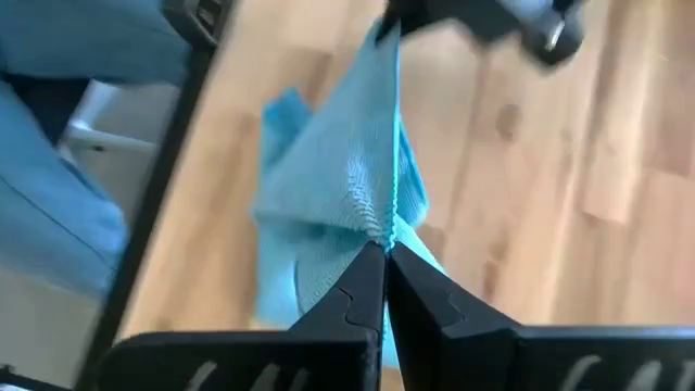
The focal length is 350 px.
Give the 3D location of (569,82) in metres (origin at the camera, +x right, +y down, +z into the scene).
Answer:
(0.185, -0.097, 0.297)

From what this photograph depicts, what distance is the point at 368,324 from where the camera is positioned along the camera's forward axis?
0.060 meters

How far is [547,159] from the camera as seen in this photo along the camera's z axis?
287 mm

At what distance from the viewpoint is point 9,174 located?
1.461 ft

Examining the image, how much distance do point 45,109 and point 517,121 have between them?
2.123 feet

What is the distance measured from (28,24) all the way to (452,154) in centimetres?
55.8

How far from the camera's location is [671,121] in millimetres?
291

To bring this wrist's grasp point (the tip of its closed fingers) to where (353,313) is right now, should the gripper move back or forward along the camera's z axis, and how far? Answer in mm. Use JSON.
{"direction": "back", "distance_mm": 46}

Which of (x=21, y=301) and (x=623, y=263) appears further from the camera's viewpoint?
(x=21, y=301)

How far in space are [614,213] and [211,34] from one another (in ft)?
1.158

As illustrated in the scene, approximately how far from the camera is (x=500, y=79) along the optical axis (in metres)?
0.298

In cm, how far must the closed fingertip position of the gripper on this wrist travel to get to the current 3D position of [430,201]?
18.2

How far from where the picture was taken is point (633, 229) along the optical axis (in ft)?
0.912

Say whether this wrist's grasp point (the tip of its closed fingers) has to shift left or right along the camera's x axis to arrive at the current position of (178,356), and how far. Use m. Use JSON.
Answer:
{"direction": "left", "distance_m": 0.028}

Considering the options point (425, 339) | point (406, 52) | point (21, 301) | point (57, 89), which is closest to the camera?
point (425, 339)

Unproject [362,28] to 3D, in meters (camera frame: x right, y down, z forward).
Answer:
(0.009, -0.146, 0.305)

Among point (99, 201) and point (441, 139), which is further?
point (99, 201)

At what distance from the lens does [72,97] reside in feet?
1.790

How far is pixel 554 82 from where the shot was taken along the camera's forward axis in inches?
11.69

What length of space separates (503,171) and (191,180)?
0.833ft

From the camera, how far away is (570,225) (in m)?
0.279

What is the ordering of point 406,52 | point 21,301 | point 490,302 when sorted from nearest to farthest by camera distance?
point 490,302 → point 406,52 → point 21,301

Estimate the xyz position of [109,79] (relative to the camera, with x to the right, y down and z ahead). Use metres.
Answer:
(-0.365, -0.175, 0.523)

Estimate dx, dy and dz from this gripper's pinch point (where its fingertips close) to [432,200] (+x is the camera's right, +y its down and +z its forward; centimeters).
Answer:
(5.4, -1.6, 17.4)

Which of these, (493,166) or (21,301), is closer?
(493,166)

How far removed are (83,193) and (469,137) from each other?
56.0 centimetres

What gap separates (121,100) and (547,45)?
1160 millimetres
